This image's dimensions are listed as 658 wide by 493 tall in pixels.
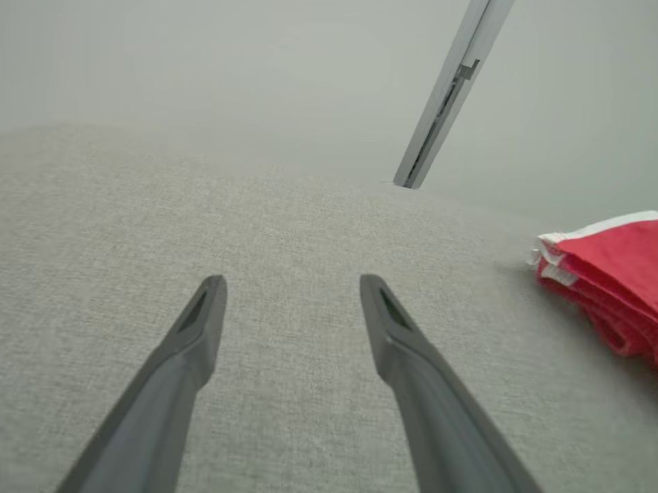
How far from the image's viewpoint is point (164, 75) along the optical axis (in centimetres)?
64.1

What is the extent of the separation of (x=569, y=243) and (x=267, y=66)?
1.953 ft

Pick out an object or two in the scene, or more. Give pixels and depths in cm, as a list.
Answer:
- garment (649,274): 23.9 cm

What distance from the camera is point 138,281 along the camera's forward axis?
183 millimetres

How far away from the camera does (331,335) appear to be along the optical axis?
0.188m

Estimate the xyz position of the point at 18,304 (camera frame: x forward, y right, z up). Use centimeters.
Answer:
(15.2, -15.7, -2.9)

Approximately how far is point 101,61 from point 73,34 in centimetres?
6.2

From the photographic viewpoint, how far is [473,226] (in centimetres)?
36.5

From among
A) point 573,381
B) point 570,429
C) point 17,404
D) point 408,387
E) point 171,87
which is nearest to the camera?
point 408,387

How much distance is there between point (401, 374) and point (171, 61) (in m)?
0.747

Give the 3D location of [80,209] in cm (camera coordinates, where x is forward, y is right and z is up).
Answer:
(22.0, -17.5, 2.6)

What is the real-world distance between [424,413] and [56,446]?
0.139 meters

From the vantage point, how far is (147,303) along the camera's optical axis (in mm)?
172

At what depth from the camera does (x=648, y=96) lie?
69.2 centimetres

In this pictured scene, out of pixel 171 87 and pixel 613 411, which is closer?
pixel 613 411

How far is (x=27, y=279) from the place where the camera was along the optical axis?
0.537 ft

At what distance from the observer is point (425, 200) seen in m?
0.409

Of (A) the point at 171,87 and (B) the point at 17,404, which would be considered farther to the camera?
(A) the point at 171,87
